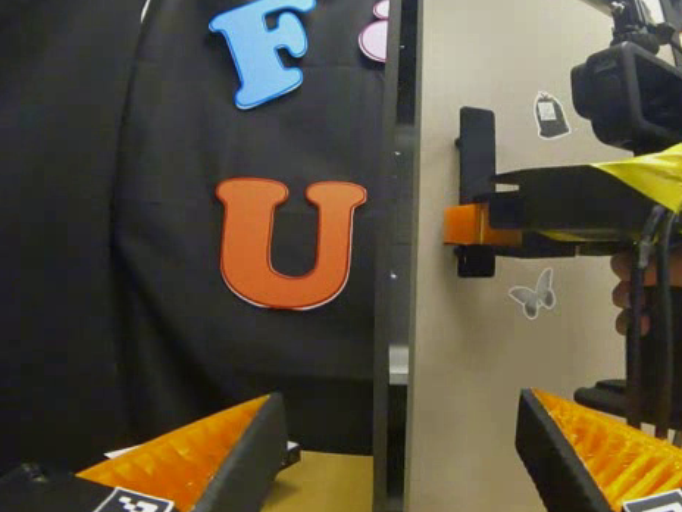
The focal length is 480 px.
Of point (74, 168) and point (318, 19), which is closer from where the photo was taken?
point (74, 168)

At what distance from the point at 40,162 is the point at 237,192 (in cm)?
41.4

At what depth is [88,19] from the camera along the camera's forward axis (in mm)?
800

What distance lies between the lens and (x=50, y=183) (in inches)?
30.51

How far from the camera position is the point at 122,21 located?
2.918 feet

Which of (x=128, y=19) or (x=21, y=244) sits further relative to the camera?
(x=128, y=19)

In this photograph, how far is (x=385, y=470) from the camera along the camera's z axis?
46.5 centimetres

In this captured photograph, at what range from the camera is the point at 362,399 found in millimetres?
869

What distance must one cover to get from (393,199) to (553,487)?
0.365m

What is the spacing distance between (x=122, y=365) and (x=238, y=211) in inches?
18.38

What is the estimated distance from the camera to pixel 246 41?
98.8 cm

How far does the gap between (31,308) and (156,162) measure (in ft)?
1.445

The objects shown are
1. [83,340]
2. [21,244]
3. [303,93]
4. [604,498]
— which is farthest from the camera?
[303,93]

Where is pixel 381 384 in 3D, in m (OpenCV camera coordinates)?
(0.036, 0.147, 0.455)

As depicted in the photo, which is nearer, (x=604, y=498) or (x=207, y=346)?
(x=604, y=498)

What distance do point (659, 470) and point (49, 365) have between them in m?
0.937

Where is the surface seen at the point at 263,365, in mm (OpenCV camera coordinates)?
(-156, 246, 900)

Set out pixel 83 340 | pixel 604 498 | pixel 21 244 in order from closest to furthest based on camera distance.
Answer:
pixel 604 498
pixel 21 244
pixel 83 340

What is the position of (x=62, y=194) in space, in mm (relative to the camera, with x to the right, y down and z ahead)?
(-552, -110, 802)

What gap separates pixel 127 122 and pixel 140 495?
41.31 inches

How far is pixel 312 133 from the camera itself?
94.4 cm

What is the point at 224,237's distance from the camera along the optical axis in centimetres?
92.3

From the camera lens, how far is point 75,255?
2.723 ft
